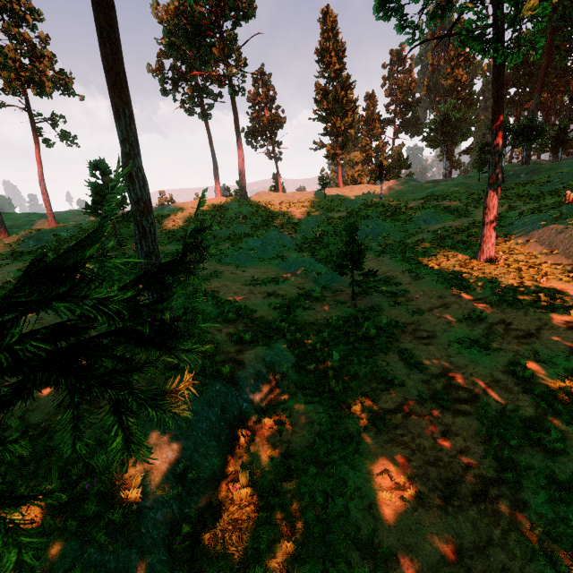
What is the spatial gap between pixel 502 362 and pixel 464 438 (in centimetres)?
349

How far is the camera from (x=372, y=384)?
7734 millimetres

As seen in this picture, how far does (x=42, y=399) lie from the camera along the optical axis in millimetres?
7000

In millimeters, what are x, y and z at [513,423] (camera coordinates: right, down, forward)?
(5019, 3019, 6336)

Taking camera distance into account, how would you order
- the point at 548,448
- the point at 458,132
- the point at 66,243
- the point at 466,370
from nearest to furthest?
the point at 548,448 < the point at 466,370 < the point at 66,243 < the point at 458,132

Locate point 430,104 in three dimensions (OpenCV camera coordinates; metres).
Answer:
(32.85, -41.65, 65.50)

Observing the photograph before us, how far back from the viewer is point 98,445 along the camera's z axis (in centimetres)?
552

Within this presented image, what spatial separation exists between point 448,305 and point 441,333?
2501 millimetres

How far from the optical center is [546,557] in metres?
4.14

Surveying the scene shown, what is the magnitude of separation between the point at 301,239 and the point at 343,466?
62.3 ft

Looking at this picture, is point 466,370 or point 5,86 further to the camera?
point 5,86

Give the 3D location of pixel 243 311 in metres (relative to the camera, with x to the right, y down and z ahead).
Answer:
(-1.75, 1.01, 11.79)

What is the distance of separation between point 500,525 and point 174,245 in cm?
2415

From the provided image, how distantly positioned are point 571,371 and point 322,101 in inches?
1817

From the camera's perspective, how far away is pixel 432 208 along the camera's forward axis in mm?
26391

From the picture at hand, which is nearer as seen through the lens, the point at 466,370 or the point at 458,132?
the point at 466,370

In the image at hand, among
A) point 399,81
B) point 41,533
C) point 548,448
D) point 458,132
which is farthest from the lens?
point 399,81

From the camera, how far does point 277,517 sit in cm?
485

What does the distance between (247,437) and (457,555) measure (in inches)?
160

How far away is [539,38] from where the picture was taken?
35.2 ft

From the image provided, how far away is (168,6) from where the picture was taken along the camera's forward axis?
26234 mm

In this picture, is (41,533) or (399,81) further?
(399,81)

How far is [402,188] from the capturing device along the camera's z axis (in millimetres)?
41094
